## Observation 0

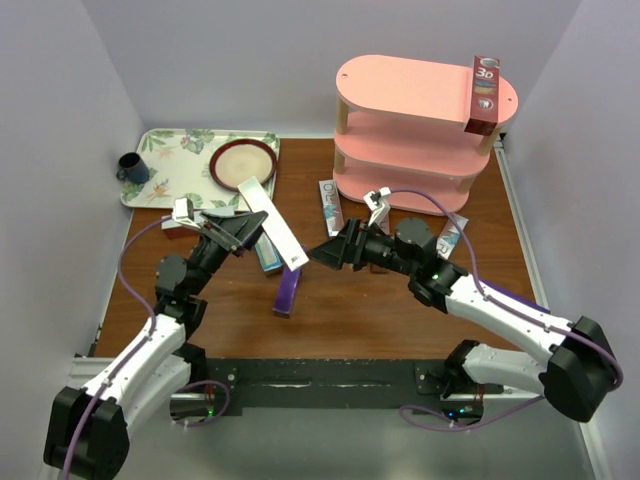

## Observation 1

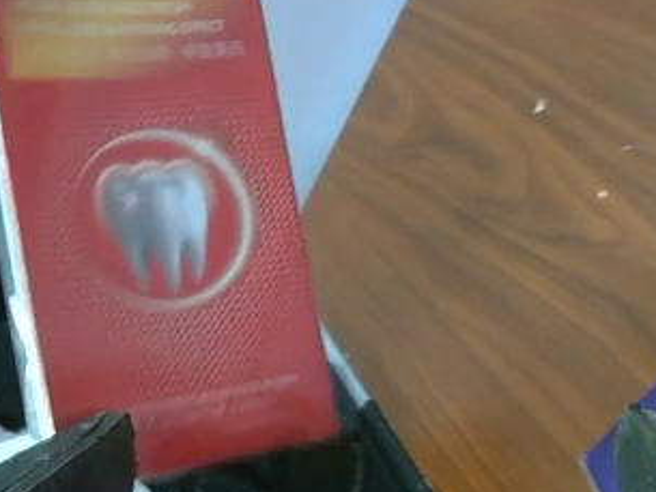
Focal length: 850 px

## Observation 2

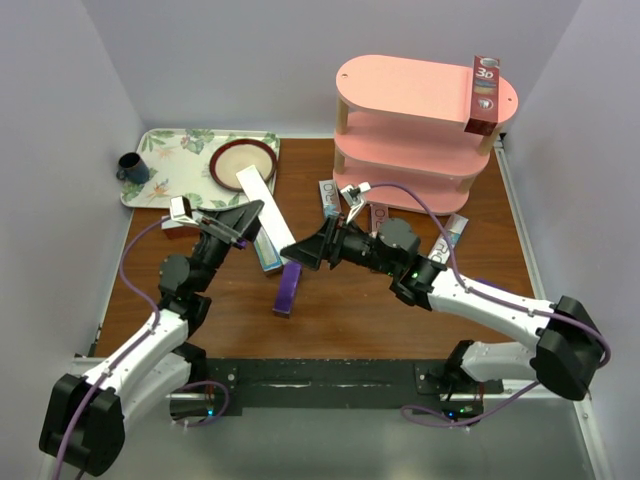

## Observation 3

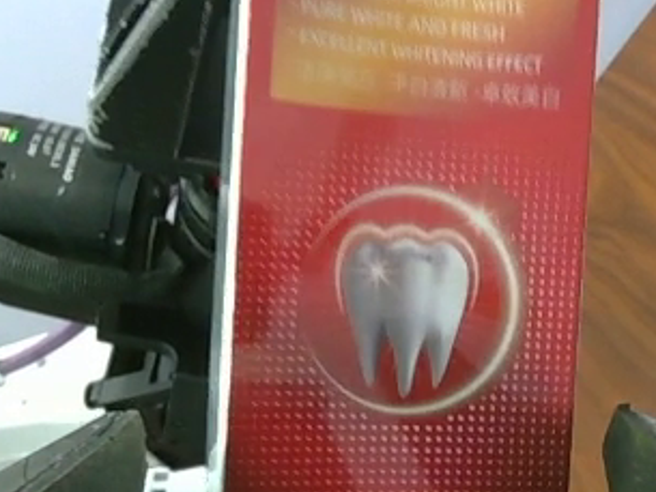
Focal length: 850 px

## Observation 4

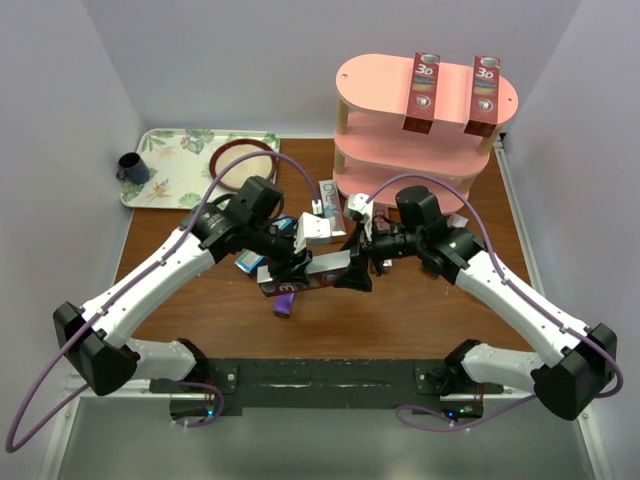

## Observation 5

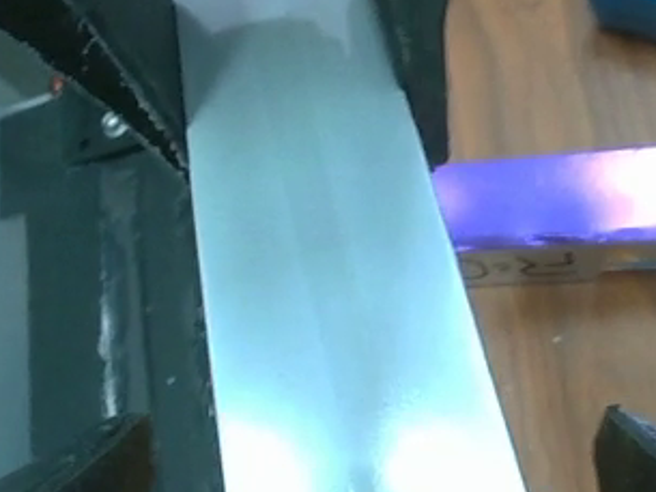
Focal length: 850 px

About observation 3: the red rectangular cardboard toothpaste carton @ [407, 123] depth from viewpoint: 13 cm
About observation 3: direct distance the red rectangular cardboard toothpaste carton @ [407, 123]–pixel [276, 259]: 3 cm
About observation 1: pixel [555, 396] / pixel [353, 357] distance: 20 cm
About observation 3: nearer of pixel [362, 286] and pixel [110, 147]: Pixel [362, 286]
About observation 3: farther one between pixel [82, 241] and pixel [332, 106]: Pixel [82, 241]
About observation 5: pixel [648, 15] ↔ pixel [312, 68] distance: 27 cm
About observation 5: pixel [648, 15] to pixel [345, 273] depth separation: 25 cm
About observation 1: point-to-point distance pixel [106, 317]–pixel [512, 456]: 31 cm
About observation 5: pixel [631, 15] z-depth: 38 cm
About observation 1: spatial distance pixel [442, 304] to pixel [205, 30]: 37 cm
